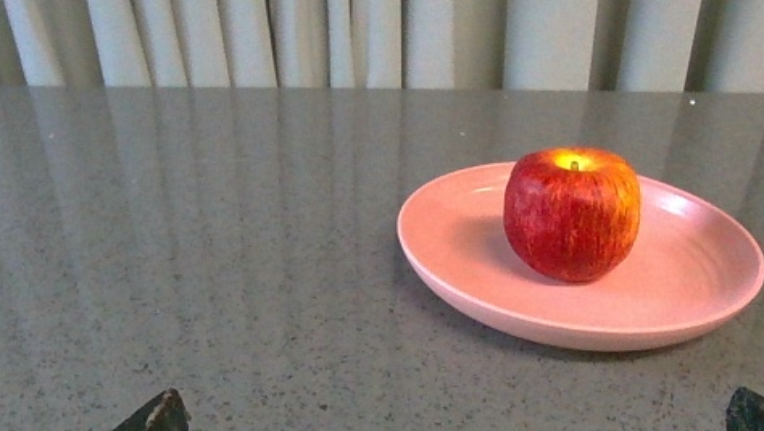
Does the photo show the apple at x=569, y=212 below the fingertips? no
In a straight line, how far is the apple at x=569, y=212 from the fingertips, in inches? approx. 9.1 in
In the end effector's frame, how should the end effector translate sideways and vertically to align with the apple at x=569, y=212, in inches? right 3.1 in; down 2.6 in
